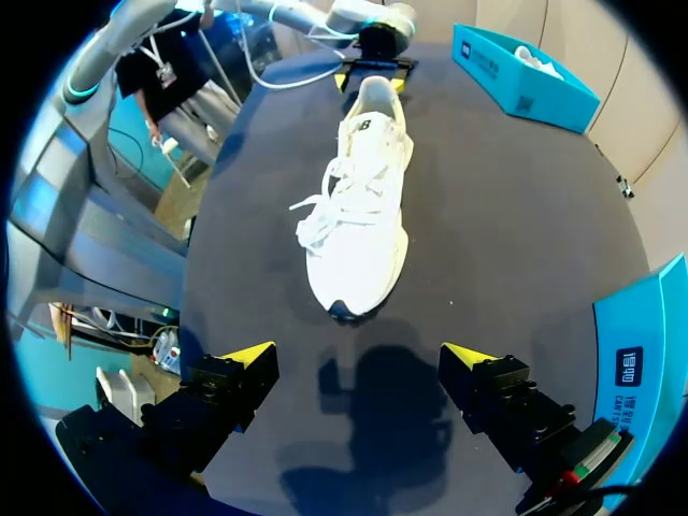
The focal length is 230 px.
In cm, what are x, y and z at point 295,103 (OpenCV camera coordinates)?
(-14.8, -37.3, 41.3)

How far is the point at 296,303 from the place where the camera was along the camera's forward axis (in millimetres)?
260

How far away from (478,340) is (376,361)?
11.7cm

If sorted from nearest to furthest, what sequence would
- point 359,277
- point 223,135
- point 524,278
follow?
1. point 359,277
2. point 524,278
3. point 223,135

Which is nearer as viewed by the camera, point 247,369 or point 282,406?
point 247,369

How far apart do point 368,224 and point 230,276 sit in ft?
0.70

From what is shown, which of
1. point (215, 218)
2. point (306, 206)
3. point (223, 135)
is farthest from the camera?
point (223, 135)

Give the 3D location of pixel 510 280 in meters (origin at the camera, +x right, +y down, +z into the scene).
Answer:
(0.185, 0.019, 0.233)

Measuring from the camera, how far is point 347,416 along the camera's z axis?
210 millimetres

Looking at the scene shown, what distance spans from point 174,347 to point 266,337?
0.84m

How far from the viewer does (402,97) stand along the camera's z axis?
371 mm

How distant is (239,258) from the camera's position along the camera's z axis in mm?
293

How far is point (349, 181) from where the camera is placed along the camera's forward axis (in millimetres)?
223

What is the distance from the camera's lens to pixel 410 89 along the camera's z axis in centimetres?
38.0

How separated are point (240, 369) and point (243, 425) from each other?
2.4cm

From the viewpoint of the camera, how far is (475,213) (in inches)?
10.49

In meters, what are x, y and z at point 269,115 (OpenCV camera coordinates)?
(-0.208, -0.346, 0.411)

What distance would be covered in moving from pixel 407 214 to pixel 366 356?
178 mm

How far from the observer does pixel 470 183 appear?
28.3 centimetres

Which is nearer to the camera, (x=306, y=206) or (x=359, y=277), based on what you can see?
(x=359, y=277)

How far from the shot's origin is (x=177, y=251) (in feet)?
1.81

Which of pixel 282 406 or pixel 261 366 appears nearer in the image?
pixel 261 366

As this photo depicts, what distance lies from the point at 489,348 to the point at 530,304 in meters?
0.08
